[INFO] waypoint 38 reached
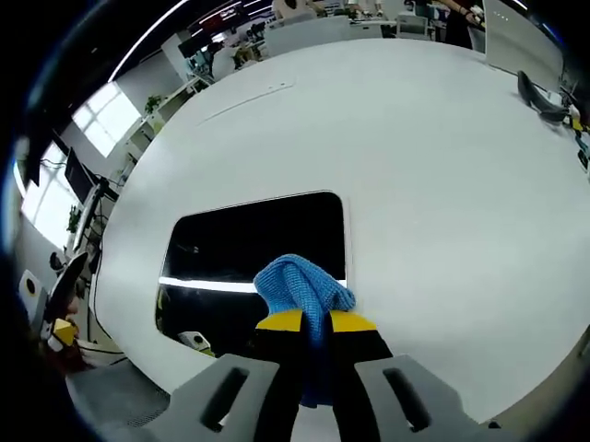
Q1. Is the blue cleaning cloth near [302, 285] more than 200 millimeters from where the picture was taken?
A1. no

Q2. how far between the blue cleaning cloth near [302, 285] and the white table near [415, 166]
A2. 164 millimeters

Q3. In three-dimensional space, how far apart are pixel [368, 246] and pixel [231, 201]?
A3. 161 millimeters

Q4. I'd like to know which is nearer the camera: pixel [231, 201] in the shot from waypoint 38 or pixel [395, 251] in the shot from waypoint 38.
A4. pixel [395, 251] in the shot from waypoint 38

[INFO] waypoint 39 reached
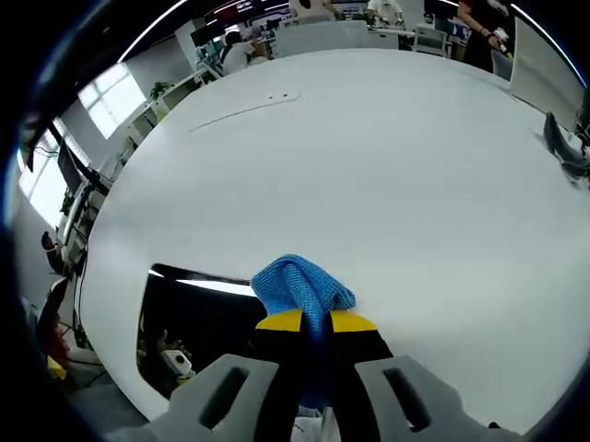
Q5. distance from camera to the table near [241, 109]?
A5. 350 millimeters

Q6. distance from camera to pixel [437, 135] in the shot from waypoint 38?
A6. 184 millimeters

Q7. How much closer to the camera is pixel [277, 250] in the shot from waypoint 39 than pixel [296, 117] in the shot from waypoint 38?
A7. 105 millimeters

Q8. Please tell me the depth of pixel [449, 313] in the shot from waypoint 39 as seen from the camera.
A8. 109 millimeters

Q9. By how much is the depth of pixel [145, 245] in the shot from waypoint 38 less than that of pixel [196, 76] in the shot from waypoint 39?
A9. 2349 millimeters

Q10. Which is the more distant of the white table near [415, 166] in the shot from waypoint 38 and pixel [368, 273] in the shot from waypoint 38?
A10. the white table near [415, 166] in the shot from waypoint 38

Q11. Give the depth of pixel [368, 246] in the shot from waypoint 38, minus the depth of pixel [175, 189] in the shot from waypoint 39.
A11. -107 millimeters

